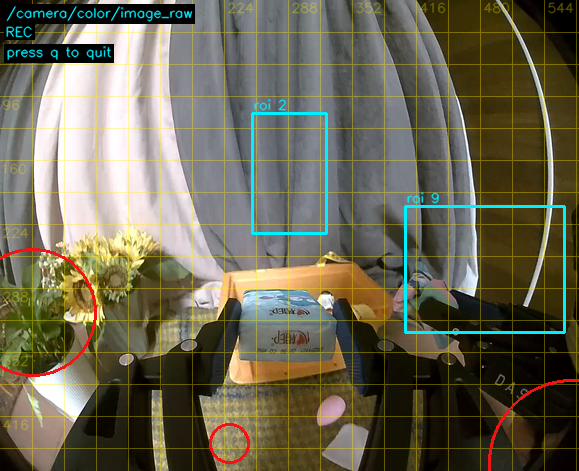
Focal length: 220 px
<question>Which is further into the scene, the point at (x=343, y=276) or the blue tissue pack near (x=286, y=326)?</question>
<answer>The point at (x=343, y=276).</answer>
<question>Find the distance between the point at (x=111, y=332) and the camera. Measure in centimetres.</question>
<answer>30.0 cm.</answer>
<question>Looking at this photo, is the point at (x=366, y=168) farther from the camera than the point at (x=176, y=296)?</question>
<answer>No.</answer>
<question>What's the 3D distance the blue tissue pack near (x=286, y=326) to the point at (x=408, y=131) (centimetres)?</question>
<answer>46.3 cm.</answer>
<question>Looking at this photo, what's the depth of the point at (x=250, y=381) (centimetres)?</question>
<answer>32.6 cm.</answer>
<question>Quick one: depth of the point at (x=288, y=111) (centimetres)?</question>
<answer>41.0 cm.</answer>
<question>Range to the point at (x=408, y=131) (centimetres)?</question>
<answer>37.0 cm.</answer>
